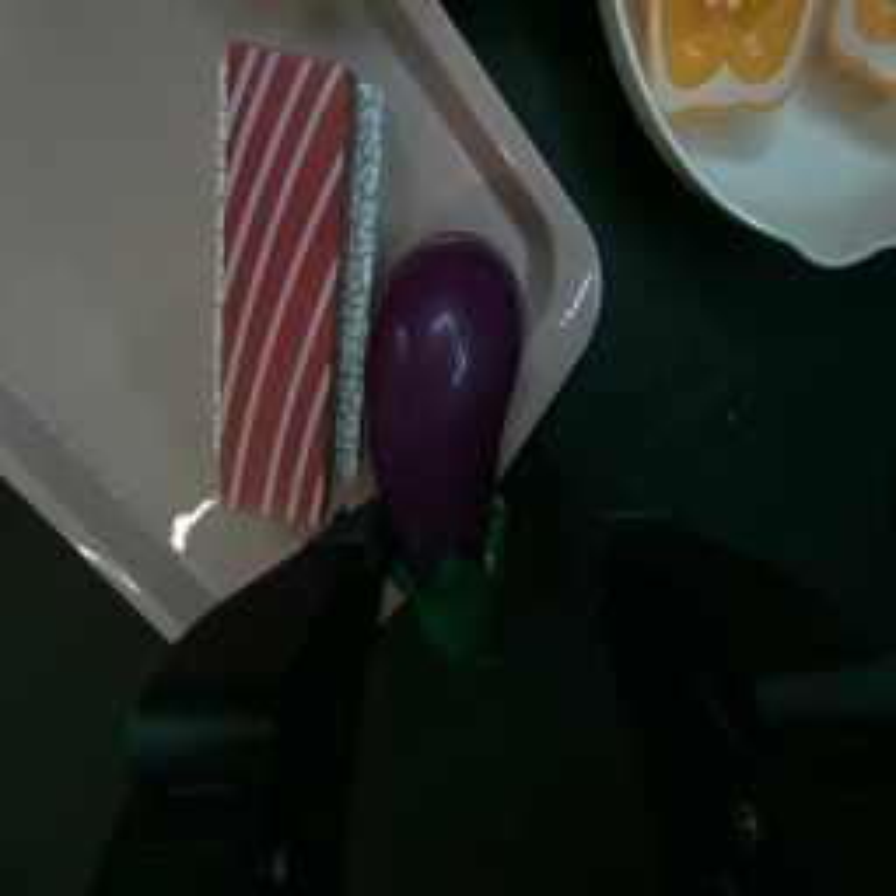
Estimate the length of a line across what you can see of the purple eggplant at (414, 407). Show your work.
Actual size ≈ 3.2 cm
Edge pixels: (365, 401), (500, 418)
Apparent size = sqrt((500 - 365)^2 + (418 - 401)^2) = 136 px
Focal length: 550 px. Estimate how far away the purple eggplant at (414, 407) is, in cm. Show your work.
Distance from the camera = focal length * actual size / apparent size = 550 * 3.2 / 136 = 12.9 cm
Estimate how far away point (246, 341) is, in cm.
12.4
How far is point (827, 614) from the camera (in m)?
0.078
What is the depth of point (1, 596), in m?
0.182
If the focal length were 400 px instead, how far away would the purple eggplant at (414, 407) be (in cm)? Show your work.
Distance from the camera = focal length * actual size / apparent size = 400 * 3.2 / 136 = 9.4 cm
